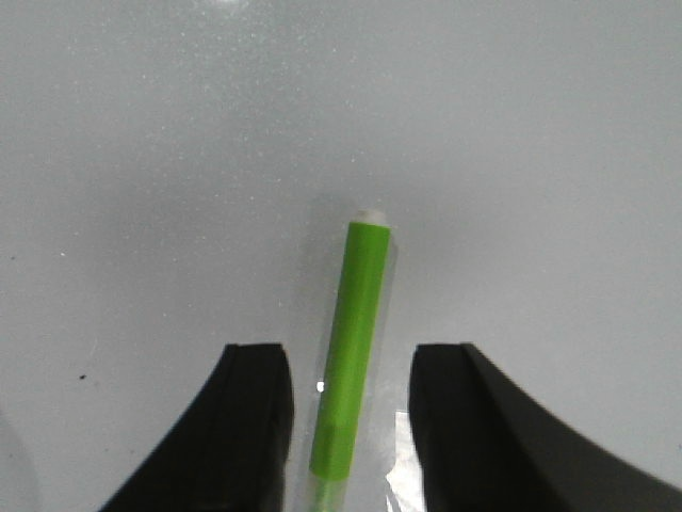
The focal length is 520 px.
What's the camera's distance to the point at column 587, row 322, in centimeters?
Approx. 20 centimeters
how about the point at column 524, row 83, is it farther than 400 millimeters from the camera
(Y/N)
N
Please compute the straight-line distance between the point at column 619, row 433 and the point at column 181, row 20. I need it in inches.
Approx. 9 inches
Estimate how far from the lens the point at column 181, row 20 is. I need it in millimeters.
Approx. 209 millimeters
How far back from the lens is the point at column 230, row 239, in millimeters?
Approx. 206 millimeters
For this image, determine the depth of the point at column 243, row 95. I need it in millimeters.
Approx. 208 millimeters
